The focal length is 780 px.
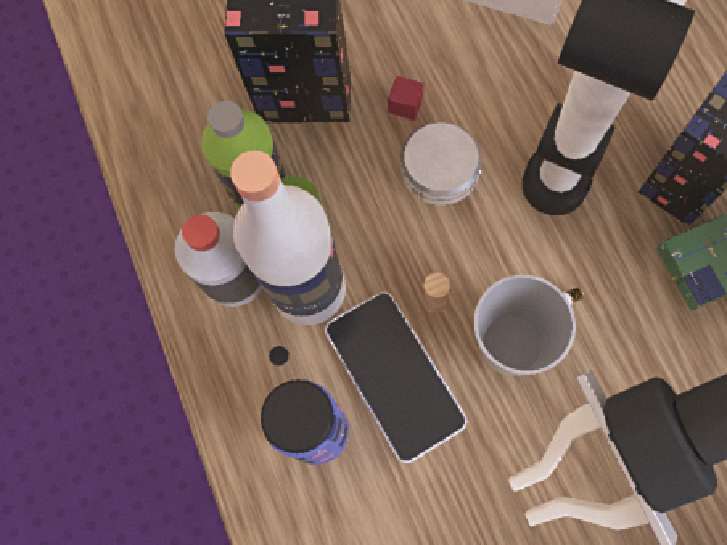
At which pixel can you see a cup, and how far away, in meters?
[523,325], 0.787 meters

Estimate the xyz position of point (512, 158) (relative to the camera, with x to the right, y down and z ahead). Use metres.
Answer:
(0.163, -0.124, 0.843)

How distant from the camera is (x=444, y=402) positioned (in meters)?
0.766

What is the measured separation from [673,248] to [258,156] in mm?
461

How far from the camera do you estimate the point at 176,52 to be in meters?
0.902

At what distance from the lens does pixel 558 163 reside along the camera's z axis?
2.365 feet

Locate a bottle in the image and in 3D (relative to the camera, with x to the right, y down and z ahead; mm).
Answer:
[216, 259], at (-129, -12, 708)

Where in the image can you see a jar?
(304, 422)

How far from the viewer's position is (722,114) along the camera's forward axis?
68.4 cm

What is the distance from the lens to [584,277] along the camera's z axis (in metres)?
0.801

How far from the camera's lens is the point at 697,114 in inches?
26.98

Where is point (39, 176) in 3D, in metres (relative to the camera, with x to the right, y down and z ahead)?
(-0.673, -0.202, 1.689)

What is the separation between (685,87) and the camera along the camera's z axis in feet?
2.807

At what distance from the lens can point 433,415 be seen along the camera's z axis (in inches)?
30.05
